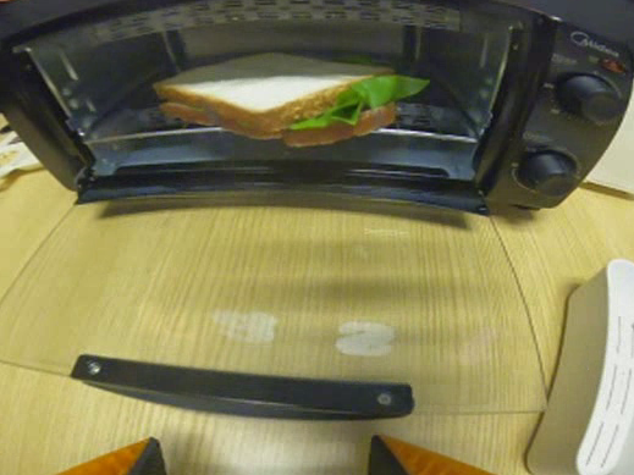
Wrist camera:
The depth at the black toaster oven located at (547, 101) is 17.3 centimeters.
The 3D distance between the black toaster oven located at (547, 101) and the point at (335, 225) comes to 16.3 centimeters.
In terms of distance to the camera, between the point at (167, 379) and the point at (335, 225) the larger belongs to the point at (335, 225).
From the viewpoint of this photo, the point at (220, 286) is 23.7 centimeters away.
